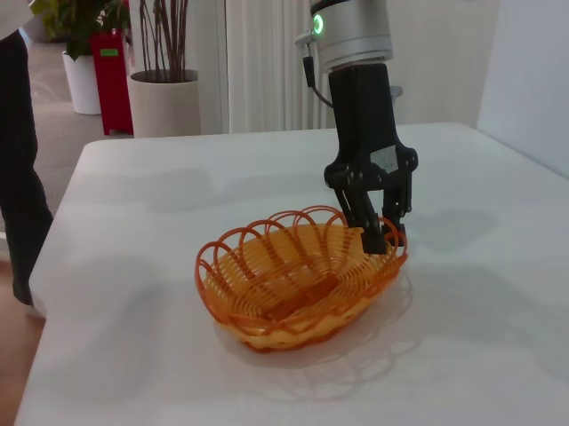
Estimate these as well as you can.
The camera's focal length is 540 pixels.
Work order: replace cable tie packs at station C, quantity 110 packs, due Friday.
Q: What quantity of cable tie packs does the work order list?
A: The work order lists 110 packs.
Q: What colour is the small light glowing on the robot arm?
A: Green
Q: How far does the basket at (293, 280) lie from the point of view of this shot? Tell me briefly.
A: 17.8 in or so.
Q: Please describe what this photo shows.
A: A robot arm reaches down to the rim of a basket on a pale table. Potted plants and a pale curtain-like backdrop are behind the table, and a dark shape stands at the left edge.
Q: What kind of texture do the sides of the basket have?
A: A woven texture
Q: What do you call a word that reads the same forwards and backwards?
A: A word that reads the same in both directions is called a palindrome.
